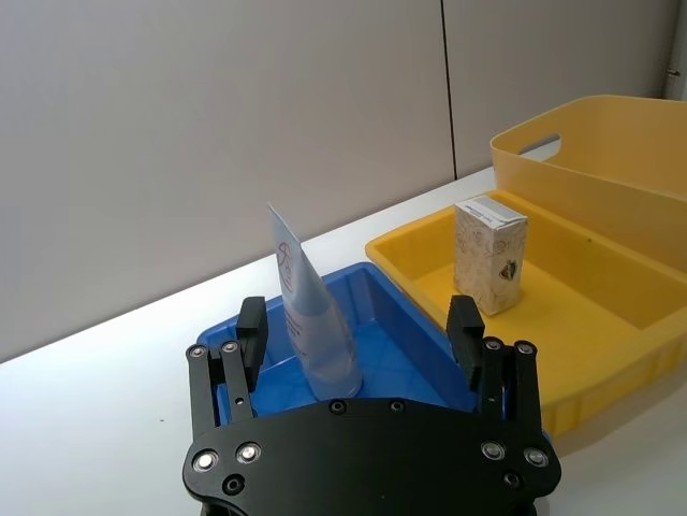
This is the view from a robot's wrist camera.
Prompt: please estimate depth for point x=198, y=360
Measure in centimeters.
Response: 14.9 centimeters.

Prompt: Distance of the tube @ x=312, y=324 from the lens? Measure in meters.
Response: 0.271 meters.

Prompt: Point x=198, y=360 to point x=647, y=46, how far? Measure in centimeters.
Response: 84.2 centimeters.

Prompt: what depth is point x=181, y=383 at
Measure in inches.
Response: 15.8 inches.

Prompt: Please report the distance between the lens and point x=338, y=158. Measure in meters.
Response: 0.540 meters.

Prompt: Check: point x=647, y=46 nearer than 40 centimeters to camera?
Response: No.

